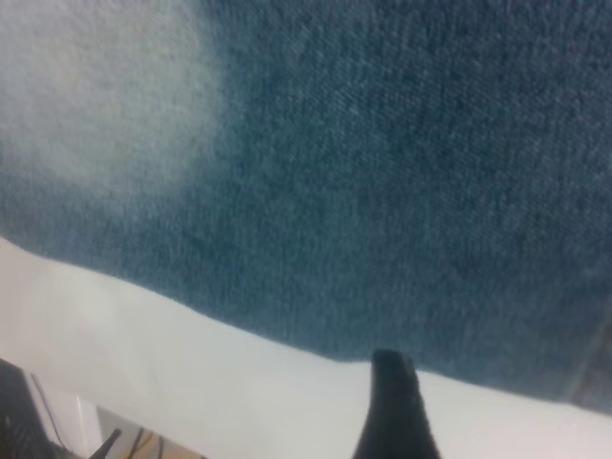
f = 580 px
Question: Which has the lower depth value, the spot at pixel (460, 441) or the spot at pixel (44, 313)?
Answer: the spot at pixel (460, 441)

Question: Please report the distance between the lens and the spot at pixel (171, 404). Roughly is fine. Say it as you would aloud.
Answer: two hundred sixty-eight millimetres

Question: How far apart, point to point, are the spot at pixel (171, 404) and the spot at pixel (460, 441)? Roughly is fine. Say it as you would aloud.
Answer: one hundred thirty-five millimetres

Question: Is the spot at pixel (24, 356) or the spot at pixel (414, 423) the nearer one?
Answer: the spot at pixel (414, 423)

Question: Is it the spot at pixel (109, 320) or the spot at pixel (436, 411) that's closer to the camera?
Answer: the spot at pixel (436, 411)

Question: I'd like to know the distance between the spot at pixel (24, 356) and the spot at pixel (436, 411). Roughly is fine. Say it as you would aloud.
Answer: two hundred thirty-two millimetres

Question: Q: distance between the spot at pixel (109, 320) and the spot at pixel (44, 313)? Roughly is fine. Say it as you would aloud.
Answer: forty-six millimetres

